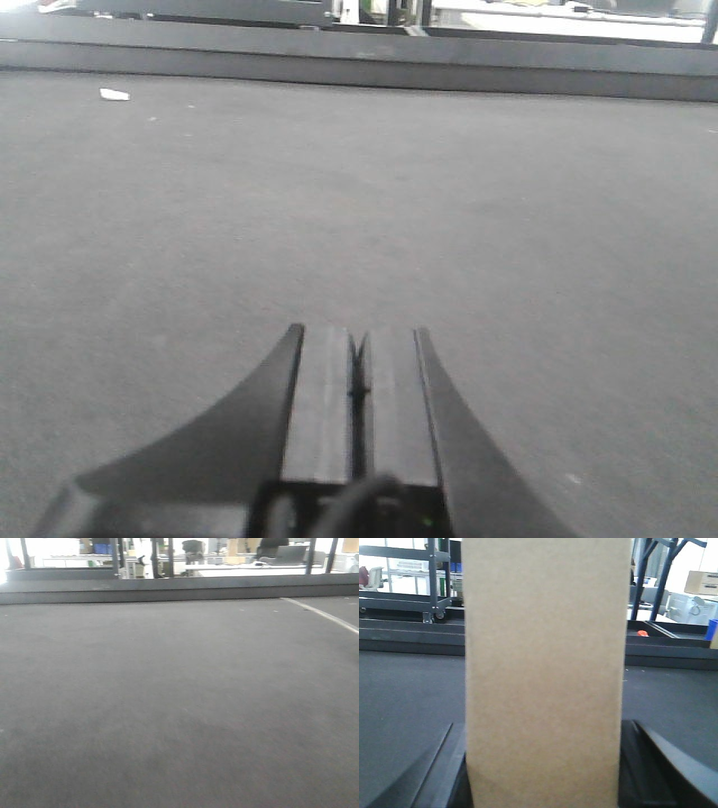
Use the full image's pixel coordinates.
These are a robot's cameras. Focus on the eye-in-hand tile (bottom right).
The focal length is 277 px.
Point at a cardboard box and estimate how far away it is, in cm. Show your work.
Location: (544, 667)
Opposite edges: (465, 673), (623, 673)
Size in pixels = 623 - 465 = 158 px
Physical size ≈ 5.2 cm
Distance from the camera = focal length * physical size / size in pixels = 277 * 5.2 / 158 = 9.1 cm
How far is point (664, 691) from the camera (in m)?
0.901
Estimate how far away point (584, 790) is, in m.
0.095
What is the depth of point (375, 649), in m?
1.003
